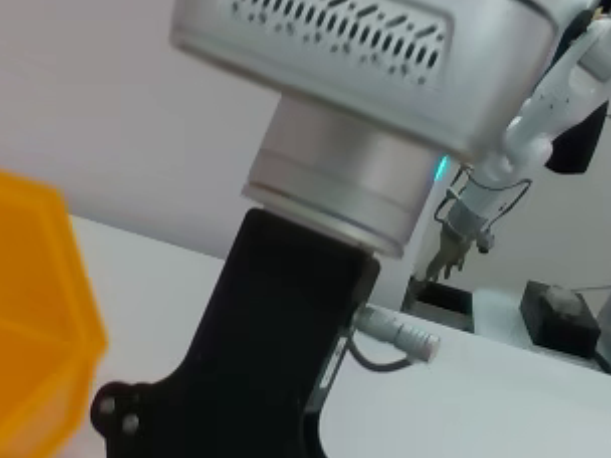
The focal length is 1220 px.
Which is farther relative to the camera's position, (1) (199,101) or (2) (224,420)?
(1) (199,101)

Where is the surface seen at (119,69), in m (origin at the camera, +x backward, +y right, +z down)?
(-0.813, -0.123, -0.106)

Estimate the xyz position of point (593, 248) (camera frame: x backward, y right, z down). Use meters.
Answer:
(-2.554, 0.600, 0.040)

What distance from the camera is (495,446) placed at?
0.658m

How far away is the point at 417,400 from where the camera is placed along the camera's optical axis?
0.687 metres

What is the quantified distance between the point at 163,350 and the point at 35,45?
26.1 cm

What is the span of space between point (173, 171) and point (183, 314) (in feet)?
0.470

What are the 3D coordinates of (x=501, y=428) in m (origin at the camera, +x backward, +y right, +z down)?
(-0.682, 0.109, 0.112)

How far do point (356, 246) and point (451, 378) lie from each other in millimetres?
370

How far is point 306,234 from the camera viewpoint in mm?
376

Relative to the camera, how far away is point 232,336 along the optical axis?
379 mm

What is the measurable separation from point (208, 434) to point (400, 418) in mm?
296

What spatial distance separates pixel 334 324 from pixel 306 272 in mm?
18

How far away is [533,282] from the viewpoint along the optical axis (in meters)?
2.466

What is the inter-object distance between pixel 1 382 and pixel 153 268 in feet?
0.858

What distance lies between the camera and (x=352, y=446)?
617 millimetres

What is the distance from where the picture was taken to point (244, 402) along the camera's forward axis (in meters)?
0.377

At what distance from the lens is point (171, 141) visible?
82.3 centimetres

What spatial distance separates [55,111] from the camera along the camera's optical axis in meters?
0.826
